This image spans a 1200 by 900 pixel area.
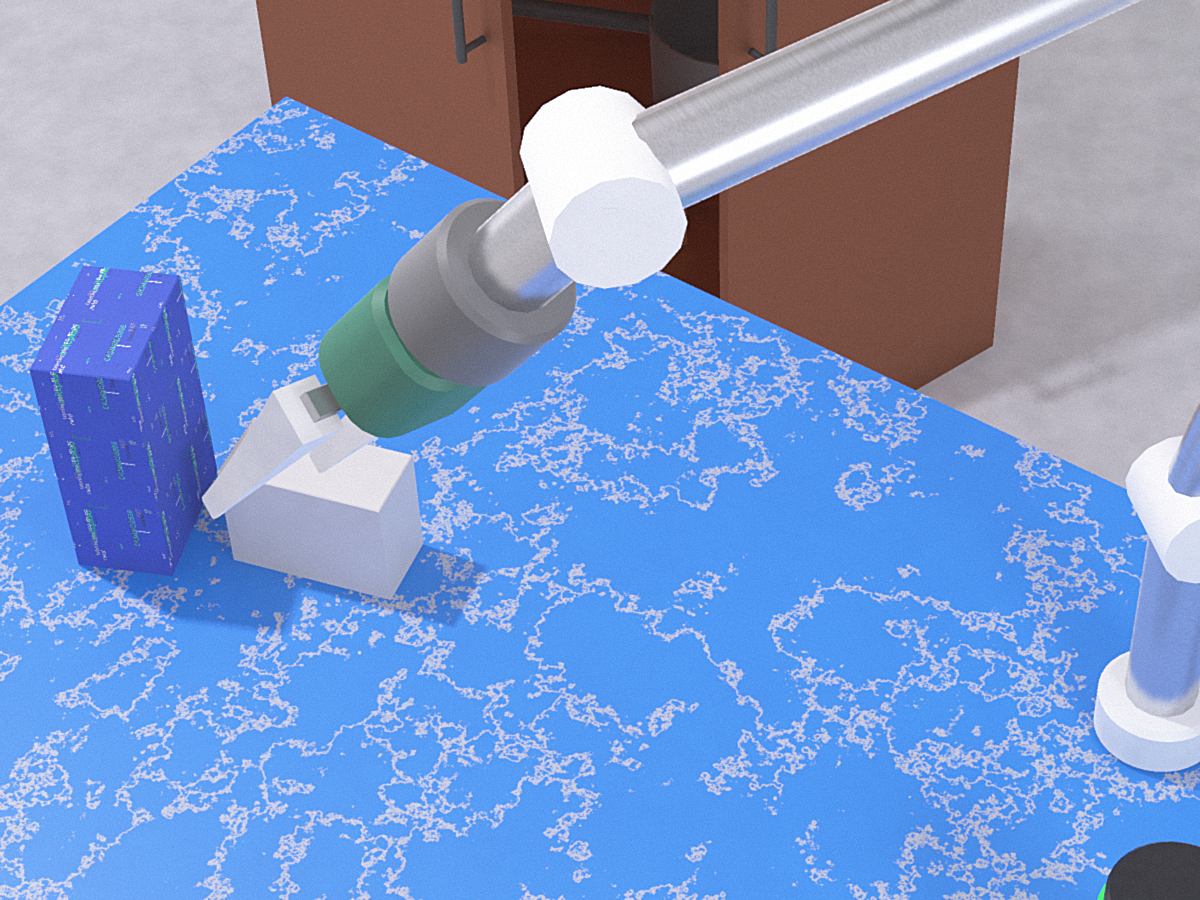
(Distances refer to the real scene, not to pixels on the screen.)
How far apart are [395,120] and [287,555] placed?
1.211 meters

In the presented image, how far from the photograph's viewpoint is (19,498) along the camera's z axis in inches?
67.59

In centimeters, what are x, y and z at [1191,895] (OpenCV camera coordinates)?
(28.9, 21.8, 128.8)

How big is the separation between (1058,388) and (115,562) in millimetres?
1645

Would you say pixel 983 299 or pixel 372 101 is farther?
pixel 983 299

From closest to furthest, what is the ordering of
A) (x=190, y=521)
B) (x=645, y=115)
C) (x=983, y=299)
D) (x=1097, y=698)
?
1. (x=645, y=115)
2. (x=1097, y=698)
3. (x=190, y=521)
4. (x=983, y=299)

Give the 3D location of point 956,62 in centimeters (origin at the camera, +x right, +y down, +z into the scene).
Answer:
(14.2, -15.5, 105.1)

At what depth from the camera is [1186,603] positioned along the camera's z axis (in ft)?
4.722

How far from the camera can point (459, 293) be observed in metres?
1.067

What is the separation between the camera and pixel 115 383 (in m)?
1.548

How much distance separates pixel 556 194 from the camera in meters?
1.008

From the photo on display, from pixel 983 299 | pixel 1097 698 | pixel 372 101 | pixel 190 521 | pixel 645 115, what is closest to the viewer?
pixel 645 115

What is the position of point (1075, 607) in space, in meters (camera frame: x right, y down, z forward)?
(0.292, 0.097, 1.616)

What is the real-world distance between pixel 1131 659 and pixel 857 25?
574mm

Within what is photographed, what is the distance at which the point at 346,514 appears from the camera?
1.598 m

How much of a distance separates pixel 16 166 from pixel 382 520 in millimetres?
1996

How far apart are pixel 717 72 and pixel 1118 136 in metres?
0.730

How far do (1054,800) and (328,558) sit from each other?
46.6cm

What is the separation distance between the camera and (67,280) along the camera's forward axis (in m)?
1.873

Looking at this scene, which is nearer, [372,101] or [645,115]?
[645,115]

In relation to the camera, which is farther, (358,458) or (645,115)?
(358,458)

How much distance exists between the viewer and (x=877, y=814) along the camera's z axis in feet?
4.947

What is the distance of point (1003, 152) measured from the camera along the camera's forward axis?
2912mm
